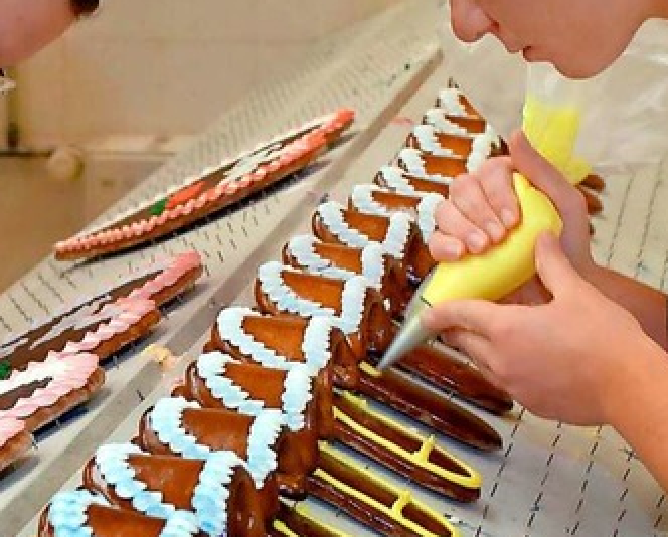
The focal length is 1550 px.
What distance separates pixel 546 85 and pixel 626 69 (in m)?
0.21

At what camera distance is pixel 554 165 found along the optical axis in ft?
4.43

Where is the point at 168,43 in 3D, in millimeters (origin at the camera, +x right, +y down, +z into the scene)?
(-325, -442, 3020)

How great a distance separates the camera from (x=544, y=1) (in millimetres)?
1021

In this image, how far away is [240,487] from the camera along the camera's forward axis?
3.05 ft

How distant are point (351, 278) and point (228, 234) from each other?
0.37 metres

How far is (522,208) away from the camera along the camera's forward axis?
1165mm

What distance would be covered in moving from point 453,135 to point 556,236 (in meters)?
0.59

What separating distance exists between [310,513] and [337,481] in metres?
0.05

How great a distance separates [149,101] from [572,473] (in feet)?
6.34

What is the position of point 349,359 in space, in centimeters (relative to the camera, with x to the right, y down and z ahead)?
(1, 7, 118)

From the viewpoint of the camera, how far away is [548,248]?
3.60 ft

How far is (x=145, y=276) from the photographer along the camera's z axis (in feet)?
4.76

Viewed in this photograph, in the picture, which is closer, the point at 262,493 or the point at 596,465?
the point at 262,493

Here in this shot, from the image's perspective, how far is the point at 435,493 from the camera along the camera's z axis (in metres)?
1.16

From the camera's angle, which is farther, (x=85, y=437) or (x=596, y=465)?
(x=596, y=465)

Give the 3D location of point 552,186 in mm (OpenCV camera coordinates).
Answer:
(169, -64, 1220)

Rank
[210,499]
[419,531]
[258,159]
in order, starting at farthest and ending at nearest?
[258,159], [419,531], [210,499]

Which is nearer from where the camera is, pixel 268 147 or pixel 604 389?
pixel 604 389

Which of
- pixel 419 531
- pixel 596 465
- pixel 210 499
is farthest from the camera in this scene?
pixel 596 465

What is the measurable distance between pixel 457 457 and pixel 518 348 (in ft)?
0.64

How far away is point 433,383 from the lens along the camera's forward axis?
1.31m

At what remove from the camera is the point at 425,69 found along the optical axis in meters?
2.26
